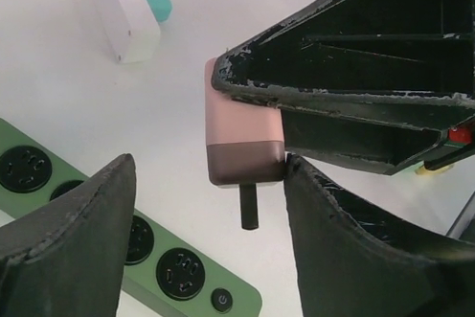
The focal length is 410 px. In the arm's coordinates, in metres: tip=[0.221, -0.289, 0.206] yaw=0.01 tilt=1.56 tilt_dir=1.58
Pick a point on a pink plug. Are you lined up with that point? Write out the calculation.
Pink plug: pixel (243, 135)
Spot straight below the gripper: (209, 164)
Error right in the image ≈ 0.004 m
Error up in the image ≈ 0.002 m
Image right, in the arm's axes = (cos(yaw), sin(yaw)) = (cos(0.01), sin(0.01)) = (1.000, 0.010)
Image up, in the arm's axes = (-sin(yaw), cos(yaw)) = (-0.010, 1.000)
Move = error right × image right + error up × image up = 0.004 × (1.000, 0.010) + 0.002 × (-0.010, 1.000) = (0.004, 0.002) m
Goal = tip + move = (0.221, -0.289) + (0.004, 0.002) = (0.225, -0.287) m
Length of the move = √(0.004² + 0.002²) = 0.004 m
Lined up (within 0.02 m)? 0.004 < 0.02, so yes
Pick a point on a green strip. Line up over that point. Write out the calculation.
Green strip: pixel (21, 168)
Spot straight below the gripper: (209, 164)
Error right in the image ≈ -0.073 m
Error up in the image ≈ 0.072 m
Image right, in the arm's axes = (cos(yaw), sin(yaw)) = (cos(0.01), sin(0.01)) = (1.000, 0.010)
Image up, in the arm's axes = (-sin(yaw), cos(yaw)) = (-0.010, 1.000)
Move = error right × image right + error up × image up = -0.073 × (1.000, 0.010) + 0.072 × (-0.010, 1.000) = (-0.074, 0.071) m
Goal = tip + move = (0.221, -0.289) + (-0.074, 0.071) = (0.147, -0.218) m
Length of the move = √((-0.074)² + 0.071²) = 0.103 m
Lined up before moving (within 0.02 m)? 0.103 ≥ 0.02, so no
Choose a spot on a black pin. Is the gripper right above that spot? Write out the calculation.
Black pin: pixel (249, 209)
Spot straight below the gripper: (209, 164)
Error right in the image ≈ 0.015 m
Error up in the image ≈ -0.014 m
Image right, in the arm's axes = (cos(yaw), sin(yaw)) = (cos(0.01), sin(0.01)) = (1.000, 0.010)
Image up, in the arm's axes = (-sin(yaw), cos(yaw)) = (-0.010, 1.000)
Move = error right × image right + error up × image up = 0.015 × (1.000, 0.010) + (-0.014) × (-0.010, 1.000) = (0.015, -0.014) m
Goal = tip + move = (0.221, -0.289) + (0.015, -0.014) = (0.236, -0.303) m
Length of the move = √(0.015² + (-0.014)²) = 0.021 m
Lined up (within 0.02 m)? 0.021 ≥ 0.02, so no
